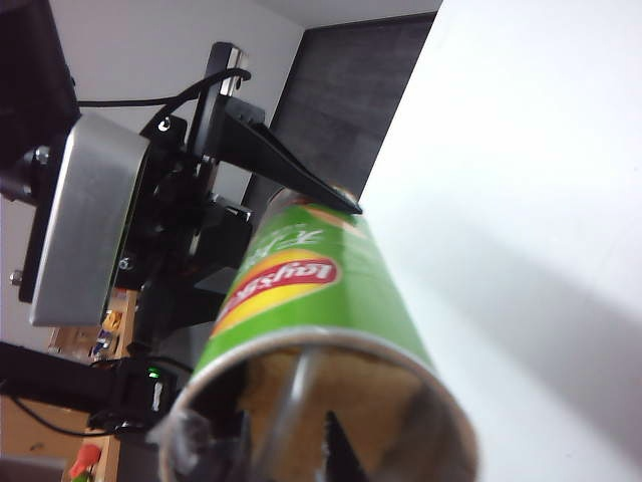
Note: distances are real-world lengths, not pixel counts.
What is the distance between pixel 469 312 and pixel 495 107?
0.186 meters

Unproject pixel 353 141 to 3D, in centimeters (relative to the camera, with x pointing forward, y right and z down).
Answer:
(232.5, 13.7, -50.2)

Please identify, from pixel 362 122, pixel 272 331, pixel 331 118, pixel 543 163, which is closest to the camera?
pixel 272 331

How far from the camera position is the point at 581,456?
26.4 cm

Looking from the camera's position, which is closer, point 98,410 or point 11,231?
point 98,410

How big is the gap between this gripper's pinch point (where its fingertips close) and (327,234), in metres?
0.086

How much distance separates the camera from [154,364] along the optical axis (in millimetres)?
569

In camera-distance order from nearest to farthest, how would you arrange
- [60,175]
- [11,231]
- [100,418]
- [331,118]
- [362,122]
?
[60,175]
[100,418]
[362,122]
[331,118]
[11,231]

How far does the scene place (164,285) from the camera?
0.240 metres

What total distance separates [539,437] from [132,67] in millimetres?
3156

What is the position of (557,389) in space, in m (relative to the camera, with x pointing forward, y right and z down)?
(0.289, 0.145, 0.094)

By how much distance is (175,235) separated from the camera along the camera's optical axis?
9.39 inches

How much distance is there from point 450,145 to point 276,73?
9.820 feet

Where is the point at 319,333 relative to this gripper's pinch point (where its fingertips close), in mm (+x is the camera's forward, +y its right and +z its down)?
(10, 7, -15)

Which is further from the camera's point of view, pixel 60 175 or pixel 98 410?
pixel 98 410

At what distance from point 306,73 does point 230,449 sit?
133.25 inches

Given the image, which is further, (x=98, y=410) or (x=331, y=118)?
(x=331, y=118)

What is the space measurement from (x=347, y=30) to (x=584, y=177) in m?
2.733

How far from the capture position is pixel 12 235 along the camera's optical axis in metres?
3.026

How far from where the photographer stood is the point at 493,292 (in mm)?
356

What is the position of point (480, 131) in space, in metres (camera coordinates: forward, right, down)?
(0.421, 0.142, -0.100)

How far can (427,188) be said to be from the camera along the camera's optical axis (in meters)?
0.470

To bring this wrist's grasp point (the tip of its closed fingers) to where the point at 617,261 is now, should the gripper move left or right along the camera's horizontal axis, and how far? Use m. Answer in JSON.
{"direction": "right", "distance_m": 0.185}

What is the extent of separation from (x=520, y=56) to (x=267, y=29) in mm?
3007

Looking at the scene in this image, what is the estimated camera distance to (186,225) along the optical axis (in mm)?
241

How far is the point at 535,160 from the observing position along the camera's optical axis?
1.167 ft

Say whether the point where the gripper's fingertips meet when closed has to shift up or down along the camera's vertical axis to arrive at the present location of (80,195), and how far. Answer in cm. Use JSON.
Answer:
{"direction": "up", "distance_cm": 5.2}
